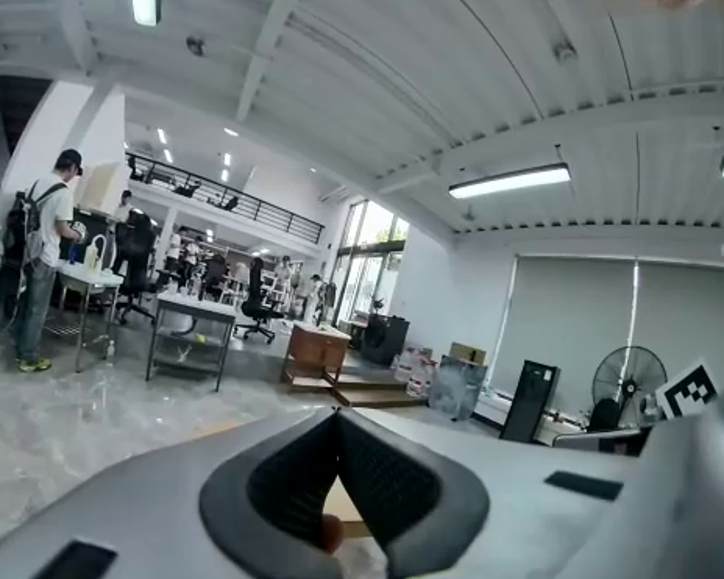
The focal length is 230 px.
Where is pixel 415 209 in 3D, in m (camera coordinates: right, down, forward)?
(0.865, -1.261, 3.633)

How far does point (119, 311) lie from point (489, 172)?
448.4cm

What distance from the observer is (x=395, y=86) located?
63.06 inches

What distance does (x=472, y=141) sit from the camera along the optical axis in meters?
1.997

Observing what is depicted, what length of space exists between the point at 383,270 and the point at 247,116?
4.236 meters

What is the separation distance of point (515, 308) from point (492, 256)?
93.0cm

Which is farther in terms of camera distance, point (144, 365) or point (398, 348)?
point (398, 348)

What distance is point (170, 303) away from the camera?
1601mm

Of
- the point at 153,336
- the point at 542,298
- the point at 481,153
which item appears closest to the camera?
the point at 153,336

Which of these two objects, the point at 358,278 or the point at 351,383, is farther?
the point at 358,278

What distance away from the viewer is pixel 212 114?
5.958 ft

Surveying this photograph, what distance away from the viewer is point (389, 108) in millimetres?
1868

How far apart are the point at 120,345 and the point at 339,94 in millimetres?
3230

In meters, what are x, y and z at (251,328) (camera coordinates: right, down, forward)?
(-1.606, 0.576, 3.196)

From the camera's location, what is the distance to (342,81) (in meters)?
1.639

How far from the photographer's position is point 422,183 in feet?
9.910

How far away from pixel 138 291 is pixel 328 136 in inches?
107.80

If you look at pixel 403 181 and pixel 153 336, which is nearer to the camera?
pixel 153 336

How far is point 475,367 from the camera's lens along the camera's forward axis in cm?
304.4

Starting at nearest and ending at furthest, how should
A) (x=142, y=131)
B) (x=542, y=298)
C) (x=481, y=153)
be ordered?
(x=481, y=153) < (x=542, y=298) < (x=142, y=131)

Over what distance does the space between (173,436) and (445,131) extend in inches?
130.51

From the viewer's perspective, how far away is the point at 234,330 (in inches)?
125.66

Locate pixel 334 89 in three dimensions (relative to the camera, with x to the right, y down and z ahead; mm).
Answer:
(-203, -1793, 1737)
